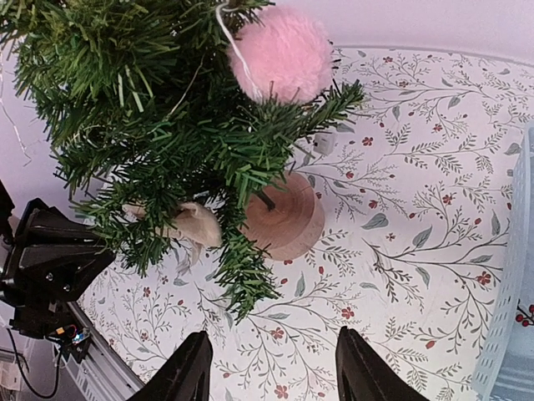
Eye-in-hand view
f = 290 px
toward the beige fleece bow-shaped ornament, the camera-relative depth direction for the pink fluffy ball: farther
The displacement taking the tree @ (130, 83) to the pink fluffy ball @ (286, 49), expressed in the camera's left/right, up/down and forward/back, is 6.6 cm right, 2.5 cm up and 2.4 cm forward.
Direction to move the gripper sideways, toward the beige fleece bow-shaped ornament: left.
Considering only the image's vertical axis, the way the pink fluffy ball lies from the beige fleece bow-shaped ornament is up.
